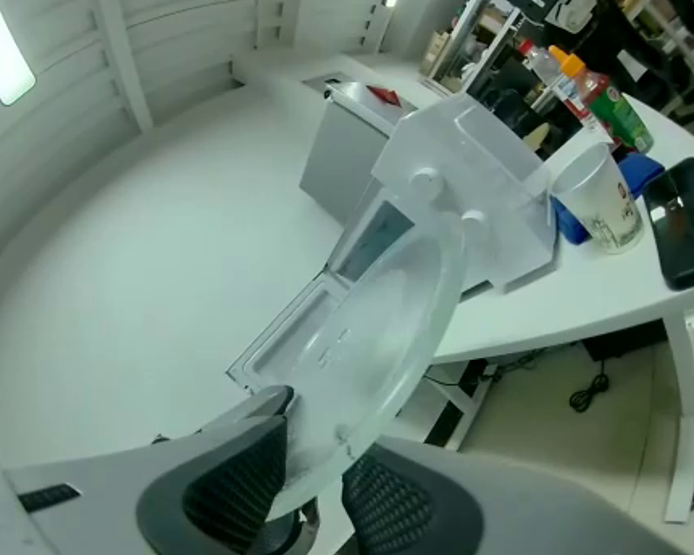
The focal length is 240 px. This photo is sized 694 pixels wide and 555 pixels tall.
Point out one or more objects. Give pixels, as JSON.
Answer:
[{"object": "plate", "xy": [399, 317]}]

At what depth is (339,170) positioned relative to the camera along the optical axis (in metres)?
1.135

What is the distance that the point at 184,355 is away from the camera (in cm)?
93.1

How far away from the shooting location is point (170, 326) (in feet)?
3.166

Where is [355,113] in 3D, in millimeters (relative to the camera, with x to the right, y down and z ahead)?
(46, -676, 929)

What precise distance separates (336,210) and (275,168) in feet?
1.973

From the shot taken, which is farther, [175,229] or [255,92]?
[255,92]

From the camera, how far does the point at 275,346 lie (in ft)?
1.742

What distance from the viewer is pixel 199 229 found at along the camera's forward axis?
3.967 feet

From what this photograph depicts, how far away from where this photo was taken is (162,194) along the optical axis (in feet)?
4.104

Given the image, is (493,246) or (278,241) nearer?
(493,246)

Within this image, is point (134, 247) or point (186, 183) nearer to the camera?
point (134, 247)

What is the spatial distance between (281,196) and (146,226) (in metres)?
0.822

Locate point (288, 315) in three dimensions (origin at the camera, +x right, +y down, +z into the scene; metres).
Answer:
(-0.139, 0.089, 0.559)

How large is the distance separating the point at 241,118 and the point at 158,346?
1797mm

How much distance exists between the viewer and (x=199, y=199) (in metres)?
1.294

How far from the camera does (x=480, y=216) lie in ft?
0.914

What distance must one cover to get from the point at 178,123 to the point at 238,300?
166.2 centimetres
